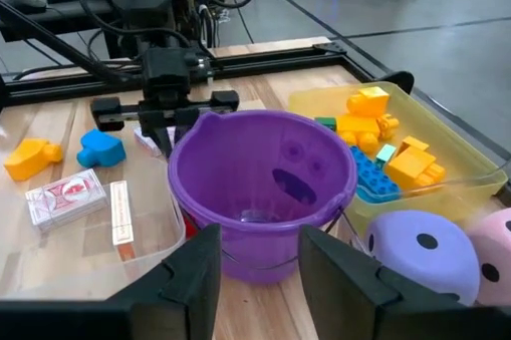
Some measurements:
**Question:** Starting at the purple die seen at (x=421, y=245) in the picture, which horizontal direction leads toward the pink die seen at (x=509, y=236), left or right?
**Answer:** right

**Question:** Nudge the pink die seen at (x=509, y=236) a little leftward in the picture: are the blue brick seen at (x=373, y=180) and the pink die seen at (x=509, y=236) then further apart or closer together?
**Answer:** closer together

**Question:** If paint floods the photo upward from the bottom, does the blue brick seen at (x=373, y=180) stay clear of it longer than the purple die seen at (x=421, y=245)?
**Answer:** yes

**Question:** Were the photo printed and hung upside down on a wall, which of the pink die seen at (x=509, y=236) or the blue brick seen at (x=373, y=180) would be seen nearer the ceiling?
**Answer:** the pink die

